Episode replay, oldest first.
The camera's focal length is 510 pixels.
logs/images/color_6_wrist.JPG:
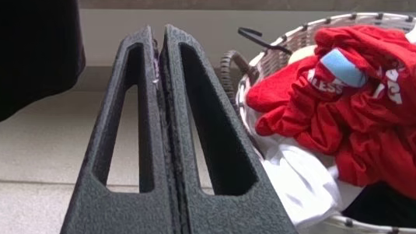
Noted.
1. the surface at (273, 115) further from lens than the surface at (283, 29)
no
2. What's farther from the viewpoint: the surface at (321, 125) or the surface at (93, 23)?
surface at (93, 23)
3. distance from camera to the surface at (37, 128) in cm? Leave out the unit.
100.7
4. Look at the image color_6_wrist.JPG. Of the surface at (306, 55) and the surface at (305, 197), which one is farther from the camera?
surface at (306, 55)
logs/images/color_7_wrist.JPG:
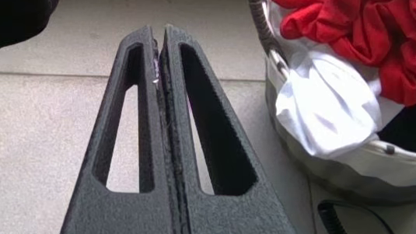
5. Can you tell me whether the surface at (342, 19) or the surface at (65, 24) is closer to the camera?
surface at (342, 19)
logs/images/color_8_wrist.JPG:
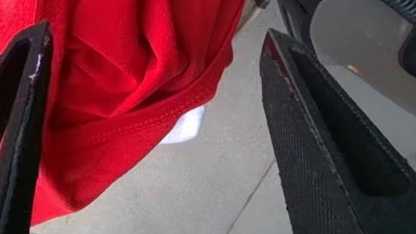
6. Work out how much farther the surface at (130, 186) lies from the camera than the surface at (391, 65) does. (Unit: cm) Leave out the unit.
36.0
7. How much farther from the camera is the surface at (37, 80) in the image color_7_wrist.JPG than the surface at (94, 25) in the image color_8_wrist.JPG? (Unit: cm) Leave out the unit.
63.3
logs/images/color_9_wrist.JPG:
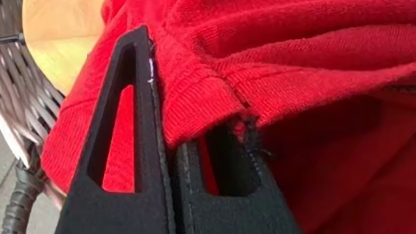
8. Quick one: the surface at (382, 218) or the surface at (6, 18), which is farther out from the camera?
surface at (6, 18)
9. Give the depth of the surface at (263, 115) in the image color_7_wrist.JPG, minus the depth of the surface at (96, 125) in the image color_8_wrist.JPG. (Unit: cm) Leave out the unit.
61.9
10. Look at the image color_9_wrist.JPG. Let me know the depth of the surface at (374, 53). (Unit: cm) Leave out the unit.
12.5
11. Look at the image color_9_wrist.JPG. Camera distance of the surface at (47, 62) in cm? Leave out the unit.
22.1
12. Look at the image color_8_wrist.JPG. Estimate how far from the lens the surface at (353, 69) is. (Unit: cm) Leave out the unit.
44.7
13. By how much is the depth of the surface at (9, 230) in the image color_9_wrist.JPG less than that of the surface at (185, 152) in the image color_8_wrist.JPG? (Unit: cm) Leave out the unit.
56.2
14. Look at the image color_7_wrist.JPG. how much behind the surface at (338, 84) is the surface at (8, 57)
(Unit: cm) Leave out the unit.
35.1
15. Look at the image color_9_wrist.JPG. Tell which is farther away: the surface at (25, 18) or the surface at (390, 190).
surface at (25, 18)
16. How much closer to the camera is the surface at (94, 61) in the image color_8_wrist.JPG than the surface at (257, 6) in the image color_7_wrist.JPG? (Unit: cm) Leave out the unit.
28.3
